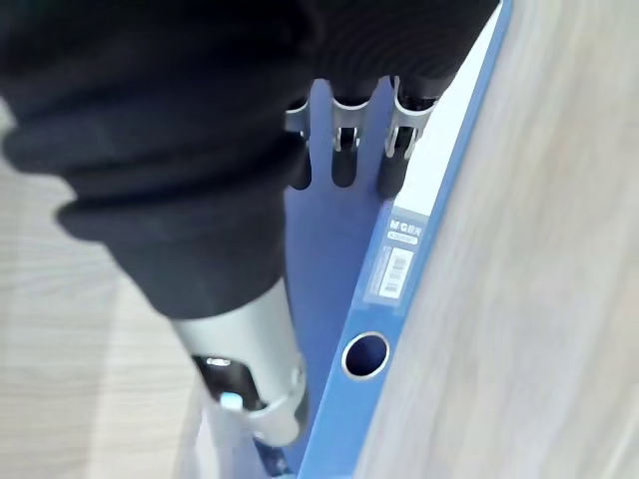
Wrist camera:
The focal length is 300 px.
* **the paper label near (x=396, y=271) z-depth:** 153 mm
* **the folder near (x=330, y=249) distance to camera:** 168 mm
* **nearer item, the surface at (x=476, y=389) vs the surface at (x=159, y=75):** The surface at (x=159, y=75)
